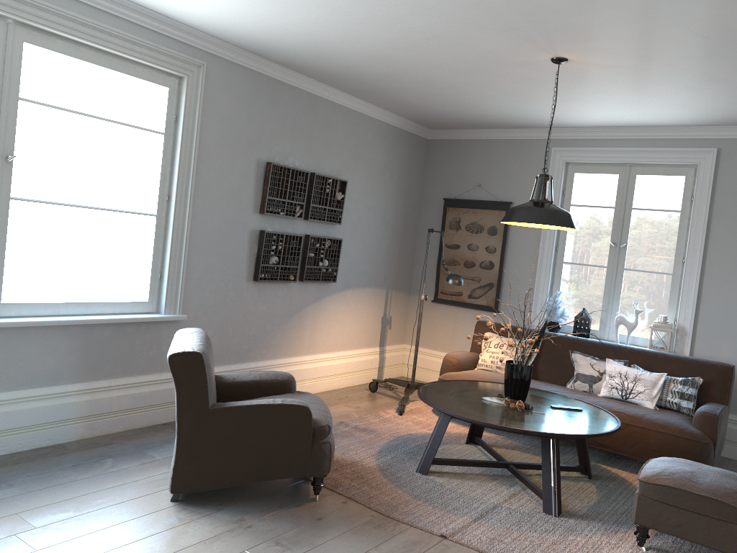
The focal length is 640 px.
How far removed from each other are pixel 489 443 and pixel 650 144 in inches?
121

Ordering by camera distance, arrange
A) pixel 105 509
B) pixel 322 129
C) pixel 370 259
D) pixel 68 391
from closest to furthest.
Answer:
pixel 105 509
pixel 68 391
pixel 322 129
pixel 370 259

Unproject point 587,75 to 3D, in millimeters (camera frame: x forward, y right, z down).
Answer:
(4381, 1504, -1347)

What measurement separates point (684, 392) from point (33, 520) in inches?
171

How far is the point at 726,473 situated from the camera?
3.35 meters

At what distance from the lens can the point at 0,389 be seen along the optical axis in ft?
11.9

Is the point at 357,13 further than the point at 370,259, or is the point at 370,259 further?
the point at 370,259

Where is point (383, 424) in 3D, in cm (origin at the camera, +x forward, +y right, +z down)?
(505, 12, 120)

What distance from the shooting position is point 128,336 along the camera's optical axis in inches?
168

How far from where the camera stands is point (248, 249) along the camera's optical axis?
5064 millimetres

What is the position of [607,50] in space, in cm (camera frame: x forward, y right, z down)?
(382, 143, -133)

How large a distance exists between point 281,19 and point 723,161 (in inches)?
153

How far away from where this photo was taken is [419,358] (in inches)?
276

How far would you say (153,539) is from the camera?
287cm

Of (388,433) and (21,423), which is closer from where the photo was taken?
(21,423)

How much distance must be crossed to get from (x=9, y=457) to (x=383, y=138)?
14.0 feet

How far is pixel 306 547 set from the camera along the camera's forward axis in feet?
9.69

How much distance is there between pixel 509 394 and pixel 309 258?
222 cm

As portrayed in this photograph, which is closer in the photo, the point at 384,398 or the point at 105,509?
the point at 105,509

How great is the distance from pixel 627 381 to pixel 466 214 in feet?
8.25

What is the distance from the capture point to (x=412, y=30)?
3.86m

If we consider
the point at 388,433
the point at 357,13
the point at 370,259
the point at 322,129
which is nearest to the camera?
the point at 357,13

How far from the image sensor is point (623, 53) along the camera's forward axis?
3.85 metres
